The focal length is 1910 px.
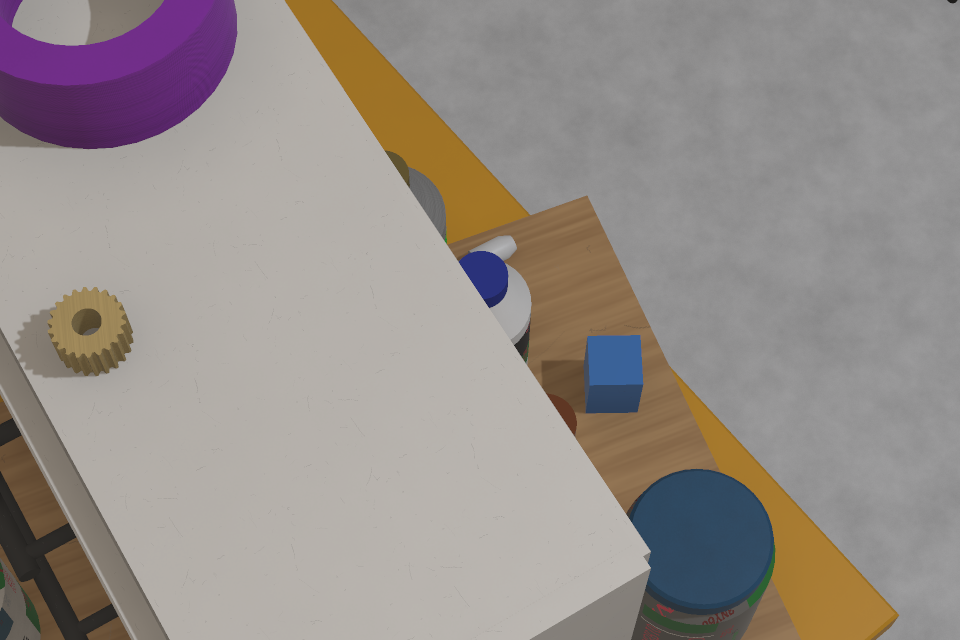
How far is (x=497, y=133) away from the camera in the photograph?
2.246 m

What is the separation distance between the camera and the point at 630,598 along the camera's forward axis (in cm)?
71.5

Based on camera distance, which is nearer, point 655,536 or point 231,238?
point 231,238

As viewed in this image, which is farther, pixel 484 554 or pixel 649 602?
pixel 649 602

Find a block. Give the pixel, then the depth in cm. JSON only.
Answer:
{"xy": [613, 374], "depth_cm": 111.4}

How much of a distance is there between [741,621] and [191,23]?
0.475 metres

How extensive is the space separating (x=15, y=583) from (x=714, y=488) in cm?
38.3

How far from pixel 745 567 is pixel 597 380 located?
166mm

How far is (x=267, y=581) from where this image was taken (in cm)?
69.0

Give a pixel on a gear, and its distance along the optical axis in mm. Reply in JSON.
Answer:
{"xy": [83, 319], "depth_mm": 723}

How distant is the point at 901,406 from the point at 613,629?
1419mm

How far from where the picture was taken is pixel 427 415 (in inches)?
28.23

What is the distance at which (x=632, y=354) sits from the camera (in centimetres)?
111.9

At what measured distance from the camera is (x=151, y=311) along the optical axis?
0.735 meters

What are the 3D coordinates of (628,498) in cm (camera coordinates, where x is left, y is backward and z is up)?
(-8.8, -112.8, -10.6)

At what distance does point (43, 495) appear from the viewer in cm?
112.7

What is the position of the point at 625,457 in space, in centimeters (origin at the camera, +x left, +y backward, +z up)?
(-8.7, -113.8, -8.2)

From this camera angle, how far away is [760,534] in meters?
1.002

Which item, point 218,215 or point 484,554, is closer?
point 484,554
